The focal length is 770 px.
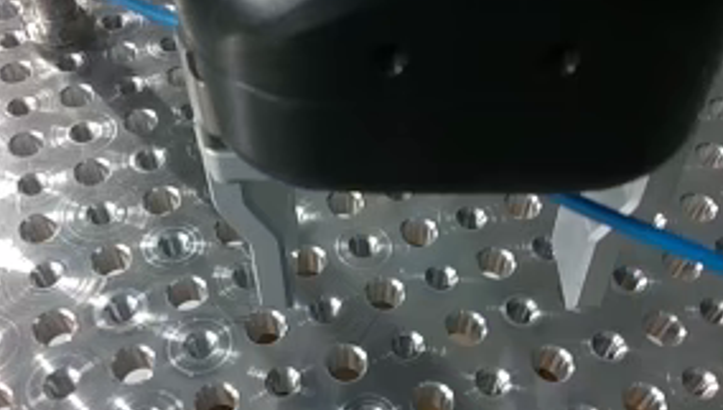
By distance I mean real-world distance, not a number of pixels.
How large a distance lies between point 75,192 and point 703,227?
0.511 ft

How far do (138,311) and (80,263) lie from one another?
20mm

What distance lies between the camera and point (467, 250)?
0.606 ft

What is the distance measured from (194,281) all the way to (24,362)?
3.9 cm

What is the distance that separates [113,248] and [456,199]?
84 millimetres

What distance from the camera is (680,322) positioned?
17.4 centimetres

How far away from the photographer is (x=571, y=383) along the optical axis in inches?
6.43

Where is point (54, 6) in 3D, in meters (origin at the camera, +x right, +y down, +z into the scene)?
(-0.083, -0.054, 0.216)

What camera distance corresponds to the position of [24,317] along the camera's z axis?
16.9 cm

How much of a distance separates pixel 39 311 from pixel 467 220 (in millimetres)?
102

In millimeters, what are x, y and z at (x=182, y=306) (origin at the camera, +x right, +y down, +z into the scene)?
(-40, 23, 174)

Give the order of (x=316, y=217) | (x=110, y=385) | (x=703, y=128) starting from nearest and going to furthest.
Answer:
1. (x=110, y=385)
2. (x=316, y=217)
3. (x=703, y=128)

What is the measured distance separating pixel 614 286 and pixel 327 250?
0.07 m

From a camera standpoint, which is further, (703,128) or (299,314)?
(703,128)

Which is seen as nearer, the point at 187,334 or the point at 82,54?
the point at 187,334

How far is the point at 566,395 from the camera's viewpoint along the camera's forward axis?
0.16 meters

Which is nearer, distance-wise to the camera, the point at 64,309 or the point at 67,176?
the point at 64,309

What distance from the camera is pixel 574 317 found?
6.85 inches

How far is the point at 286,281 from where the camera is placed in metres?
0.16

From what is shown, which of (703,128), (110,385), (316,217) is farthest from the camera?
(703,128)

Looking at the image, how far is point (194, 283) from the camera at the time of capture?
0.18 metres

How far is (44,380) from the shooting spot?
0.16 m

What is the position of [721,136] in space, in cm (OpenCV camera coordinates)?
(9.9, -1.9, 21.3)
